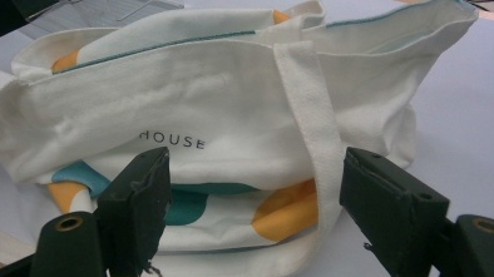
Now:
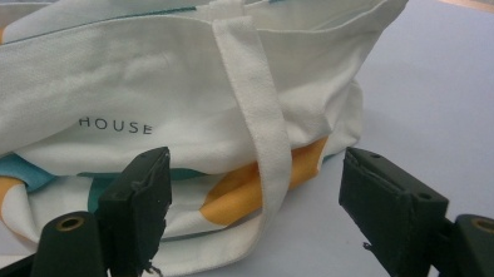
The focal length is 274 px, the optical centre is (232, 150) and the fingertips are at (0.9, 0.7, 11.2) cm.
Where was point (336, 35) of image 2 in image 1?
[392, 58]
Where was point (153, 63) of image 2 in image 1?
[212, 82]
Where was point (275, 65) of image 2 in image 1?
[331, 87]
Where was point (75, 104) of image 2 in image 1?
[142, 119]
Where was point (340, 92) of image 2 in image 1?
[396, 114]
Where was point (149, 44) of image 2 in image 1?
[210, 65]
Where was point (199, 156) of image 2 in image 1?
[253, 171]
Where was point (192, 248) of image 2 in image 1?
[241, 262]
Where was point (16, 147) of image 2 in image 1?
[85, 155]
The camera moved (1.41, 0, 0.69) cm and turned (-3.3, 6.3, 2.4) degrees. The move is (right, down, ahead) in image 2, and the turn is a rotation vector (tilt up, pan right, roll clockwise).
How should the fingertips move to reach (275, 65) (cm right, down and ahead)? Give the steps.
In image 1: (331, 87)
Lens distortion: small
Corrected for the turn = (331, 87) rotated by (3.3, -6.3, -2.4) degrees = (296, 69)
Parallax in x = 296 - 275 = 21 px
Pixels from centre = 296 - 232 = 64 px
Depth = (focal length * move right - pixels from centre * move ahead) / parallax = (274 * 1.41 - 64 * 0.69) / 21 = (386.34 - 44.16) / 21 = 342.18 / 21 = 16.3 cm
Right of the camera = (x - centre x) * depth / focal length = (275 - 232) * 16.3 / 274 = 2.6 cm
Down from the camera = (y - centre y) * depth / focal length = (65 - 150) * 16.3 / 274 = -5.1 cm
From the fingertips = (right, down, depth) - fingertips = (2.6, -5.1, 16.3) - (0.9, 0.7, 11.2) = (1.7, -5.8, 5.1) cm
Between the fingers? no
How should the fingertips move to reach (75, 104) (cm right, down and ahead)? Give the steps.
In image 1: (142, 119)
Lens distortion: small
Corrected for the turn = (142, 119) rotated by (3.3, -6.3, -2.4) degrees = (105, 106)
Parallax in x = 105 - 75 = 30 px
Pixels from centre = 105 - 232 = -127 px
Depth = (focal length * move right - pixels from centre * move ahead) / parallax = (274 * 1.41 - (-127) * 0.69) / 30 = (386.34 - (-87.63)) / 30 = 473.97 / 30 = 15.8 cm
Right of the camera = (x - centre x) * depth / focal length = (75 - 232) * 15.8 / 274 = -9.1 cm
Down from the camera = (y - centre y) * depth / focal length = (104 - 150) * 15.8 / 274 = -2.7 cm
From the fingertips = (right, down, depth) - fingertips = (-9.1, -2.7, 15.8) - (0.9, 0.7, 11.2) = (-10.0, -3.4, 4.6) cm
Between the fingers? no
